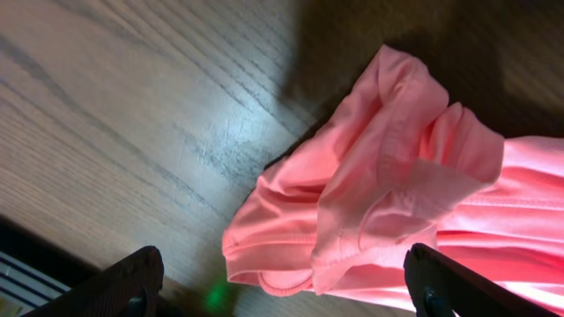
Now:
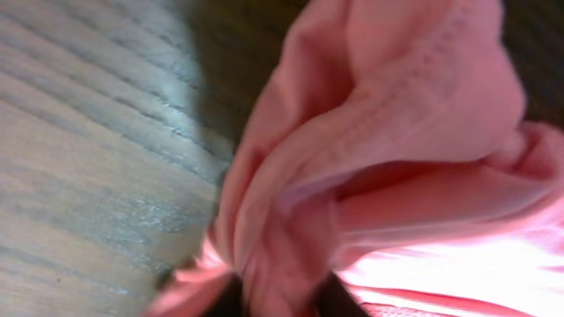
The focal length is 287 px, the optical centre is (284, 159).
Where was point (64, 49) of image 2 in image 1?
[265, 74]
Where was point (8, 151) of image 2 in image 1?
[212, 116]
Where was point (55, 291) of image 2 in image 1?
[179, 213]
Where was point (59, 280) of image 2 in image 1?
[187, 205]
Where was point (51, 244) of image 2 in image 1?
[199, 176]
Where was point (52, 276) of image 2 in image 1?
[185, 200]
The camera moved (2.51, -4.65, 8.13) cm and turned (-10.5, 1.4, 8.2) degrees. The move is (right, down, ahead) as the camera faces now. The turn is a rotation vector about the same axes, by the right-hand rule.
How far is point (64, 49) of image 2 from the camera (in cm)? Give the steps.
Same point in image 1: (265, 74)
Lens distortion: small
Corrected for the turn = (265, 74) rotated by (10.5, -1.4, -8.2) degrees = (239, 17)
Parallax in x = 239 − 64 = 175 px
Pixels from centre = 239 − 284 = -45 px
Depth = (focal length × move right − pixels from centre × move ahead) / parallax = (287 × 2.51 − (-45) × 8.13) / 175 = (720.37 − (-365.85)) / 175 = 1086.22 / 175 = 6.2 cm
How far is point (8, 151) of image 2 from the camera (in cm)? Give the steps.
Same point in image 1: (212, 116)
Lens distortion: small
Corrected for the turn = (212, 116) rotated by (10.5, -1.4, -8.2) degrees = (192, 72)
Parallax in x = 192 − 8 = 184 px
Pixels from centre = 192 − 284 = -92 px
Depth = (focal length × move right − pixels from centre × move ahead) / parallax = (287 × 2.51 − (-92) × 8.13) / 184 = (720.37 − (-747.96)) / 184 = 1468.33 / 184 = 8.0 cm
